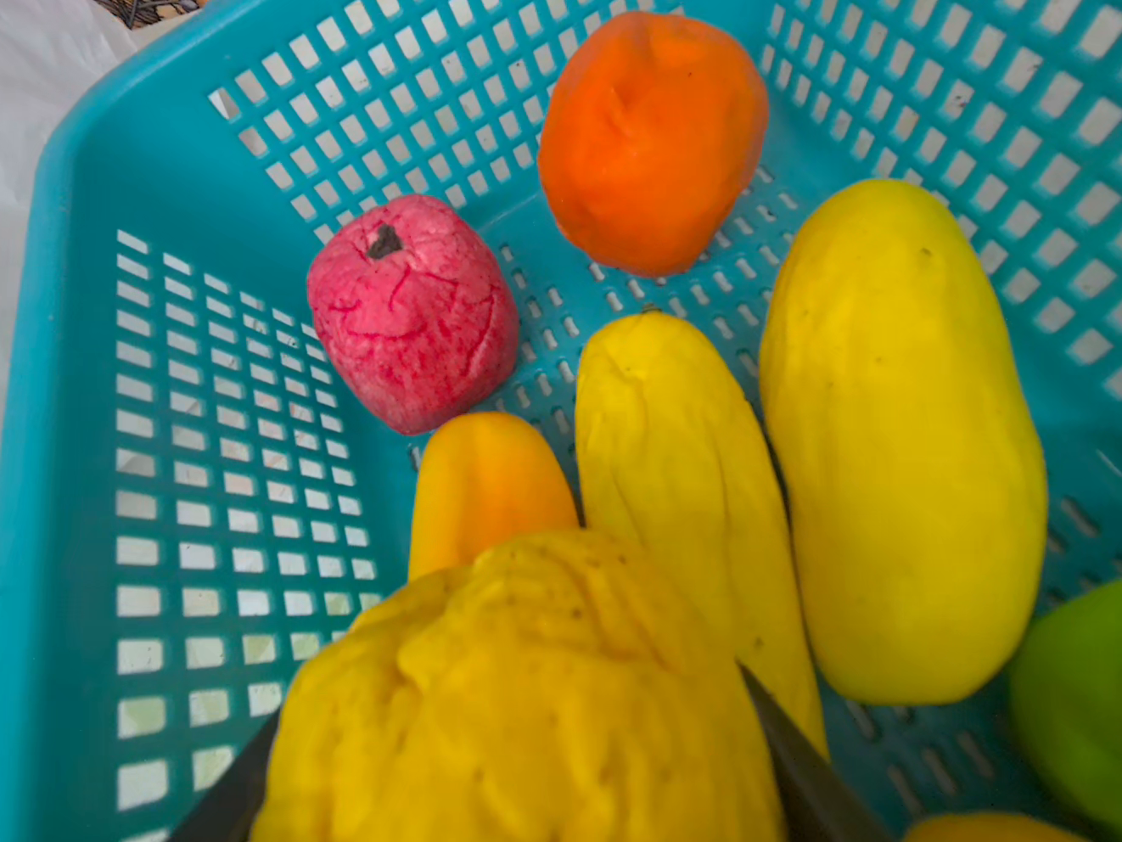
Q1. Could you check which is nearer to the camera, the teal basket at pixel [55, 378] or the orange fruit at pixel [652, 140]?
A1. teal basket

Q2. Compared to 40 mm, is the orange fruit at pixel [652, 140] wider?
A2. Yes

